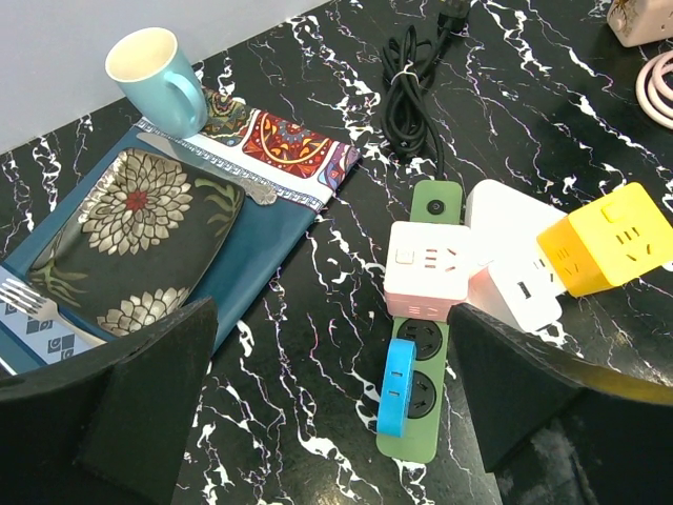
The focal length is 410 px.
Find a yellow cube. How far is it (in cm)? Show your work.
Location: (615, 239)
Endpoints: (589, 204), (628, 281)
Span in the image = sqrt((628 - 589)^2 + (281 - 204)^2) = 86 px
Actual span: about 5.8 cm
Depth = focal length * actual span / span in the image = 410 * 5.8 / 86 = 27.7 cm
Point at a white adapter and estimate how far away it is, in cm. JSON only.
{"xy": [428, 265], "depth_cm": 29.7}
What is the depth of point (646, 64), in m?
0.437
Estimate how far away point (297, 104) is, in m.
0.510
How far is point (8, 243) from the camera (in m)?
0.497
